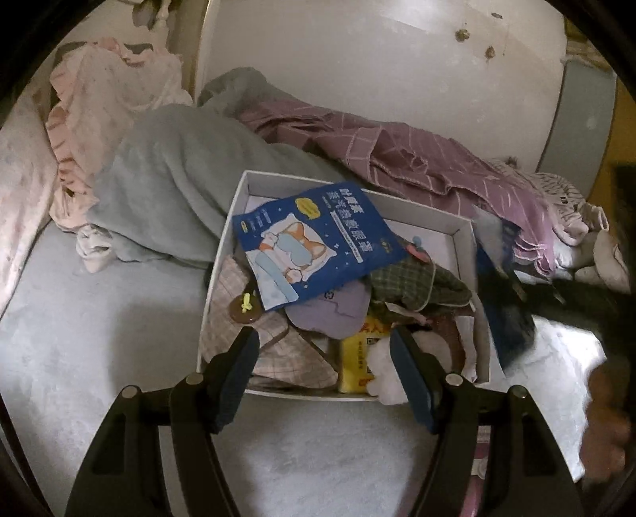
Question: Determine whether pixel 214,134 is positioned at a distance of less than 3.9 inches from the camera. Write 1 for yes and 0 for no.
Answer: 0

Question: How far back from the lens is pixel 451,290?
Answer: 194 millimetres.

